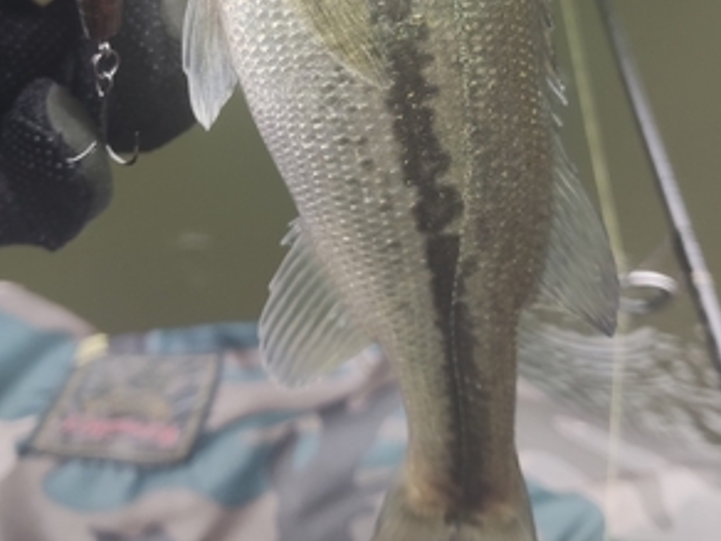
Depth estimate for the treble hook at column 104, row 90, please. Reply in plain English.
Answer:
It's about 27.2 centimetres away.
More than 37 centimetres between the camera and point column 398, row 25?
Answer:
No.
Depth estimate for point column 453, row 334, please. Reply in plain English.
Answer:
The camera is 29.3 centimetres from point column 453, row 334.
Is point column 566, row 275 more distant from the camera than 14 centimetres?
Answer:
Yes.
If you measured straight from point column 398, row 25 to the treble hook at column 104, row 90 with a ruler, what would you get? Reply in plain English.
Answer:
Straight line: 6.3 centimetres.
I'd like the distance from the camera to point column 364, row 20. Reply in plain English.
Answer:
26.5 centimetres from the camera.
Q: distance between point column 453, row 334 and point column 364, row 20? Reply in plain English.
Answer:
Roughly 7.7 centimetres in a straight line.
